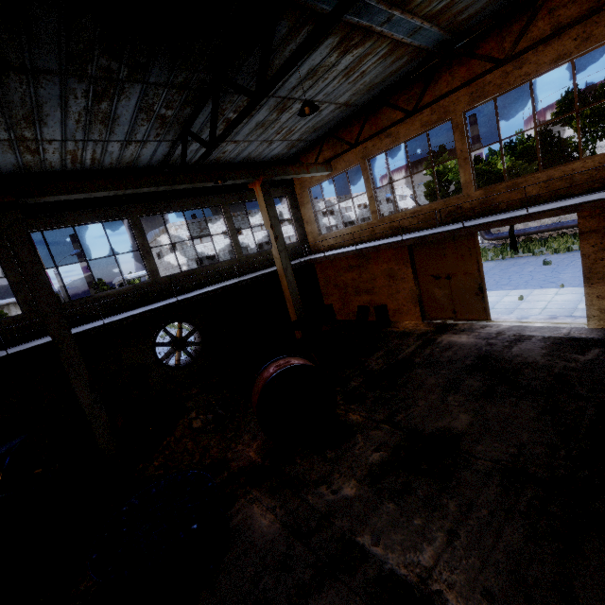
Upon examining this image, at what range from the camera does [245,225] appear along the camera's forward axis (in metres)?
40.5

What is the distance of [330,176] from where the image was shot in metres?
15.1

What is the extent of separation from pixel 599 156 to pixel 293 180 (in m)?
12.7

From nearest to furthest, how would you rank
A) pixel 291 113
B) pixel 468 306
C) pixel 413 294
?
1. pixel 291 113
2. pixel 468 306
3. pixel 413 294

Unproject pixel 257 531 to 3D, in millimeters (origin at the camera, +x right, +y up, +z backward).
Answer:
(-825, -4212, -5559)

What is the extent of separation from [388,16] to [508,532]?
440 inches

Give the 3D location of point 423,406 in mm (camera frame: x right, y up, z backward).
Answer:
(3151, -2685, -7848)

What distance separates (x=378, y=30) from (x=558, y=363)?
33.3ft

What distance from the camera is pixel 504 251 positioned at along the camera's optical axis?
24.9 metres

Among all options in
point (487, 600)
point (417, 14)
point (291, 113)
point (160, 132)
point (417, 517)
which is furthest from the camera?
point (291, 113)

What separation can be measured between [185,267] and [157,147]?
26.6 meters

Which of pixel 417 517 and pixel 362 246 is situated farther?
pixel 362 246

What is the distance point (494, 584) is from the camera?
389cm

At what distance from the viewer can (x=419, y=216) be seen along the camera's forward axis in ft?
40.6

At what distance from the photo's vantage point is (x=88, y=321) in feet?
36.7

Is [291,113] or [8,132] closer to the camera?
[8,132]

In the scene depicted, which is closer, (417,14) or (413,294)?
(417,14)

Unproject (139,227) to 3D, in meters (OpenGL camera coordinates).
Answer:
(-6.63, 3.06, -12.30)

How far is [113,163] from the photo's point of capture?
11.3m

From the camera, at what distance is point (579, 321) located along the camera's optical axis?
10.1 meters

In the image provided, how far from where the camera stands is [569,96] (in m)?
19.5

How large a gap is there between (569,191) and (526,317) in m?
5.15

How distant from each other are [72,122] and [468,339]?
45.9 ft
